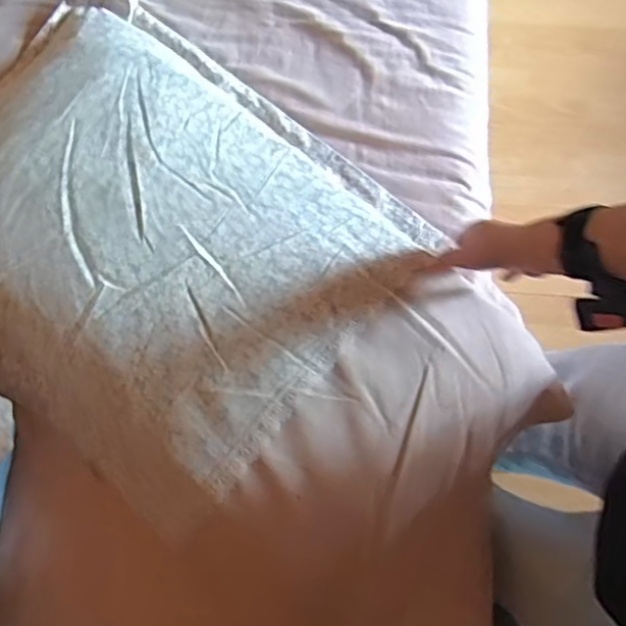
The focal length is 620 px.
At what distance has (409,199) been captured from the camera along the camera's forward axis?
0.781 meters

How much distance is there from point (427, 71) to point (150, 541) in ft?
2.185

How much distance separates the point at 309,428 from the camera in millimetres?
637

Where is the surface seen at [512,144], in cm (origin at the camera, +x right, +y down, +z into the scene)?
(41.0, -35.9, 136.1)

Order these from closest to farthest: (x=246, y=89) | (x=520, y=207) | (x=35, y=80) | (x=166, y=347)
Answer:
(x=166, y=347), (x=35, y=80), (x=246, y=89), (x=520, y=207)

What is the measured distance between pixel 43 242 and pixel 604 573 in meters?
0.581

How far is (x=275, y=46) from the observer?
800 mm

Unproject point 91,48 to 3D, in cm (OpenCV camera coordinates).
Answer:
(-27.2, -32.3, 71.0)

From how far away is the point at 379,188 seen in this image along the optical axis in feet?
2.547

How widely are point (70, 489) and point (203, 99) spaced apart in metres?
0.475

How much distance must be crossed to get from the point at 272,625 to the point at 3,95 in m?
0.690

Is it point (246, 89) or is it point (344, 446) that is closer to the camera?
point (344, 446)

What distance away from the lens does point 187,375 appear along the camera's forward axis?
622mm

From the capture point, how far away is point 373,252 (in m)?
0.703

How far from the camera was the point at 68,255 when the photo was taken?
62.9 centimetres

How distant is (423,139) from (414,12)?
179mm

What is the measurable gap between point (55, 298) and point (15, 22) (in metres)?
0.423

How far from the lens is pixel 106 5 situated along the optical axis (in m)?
0.759

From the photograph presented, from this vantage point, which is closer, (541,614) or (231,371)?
(231,371)

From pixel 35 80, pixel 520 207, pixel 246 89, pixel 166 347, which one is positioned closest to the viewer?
pixel 166 347

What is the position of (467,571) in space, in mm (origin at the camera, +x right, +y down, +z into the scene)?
(165, 285, 726)

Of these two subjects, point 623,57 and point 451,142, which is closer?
point 451,142

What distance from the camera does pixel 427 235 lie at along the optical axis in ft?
2.532
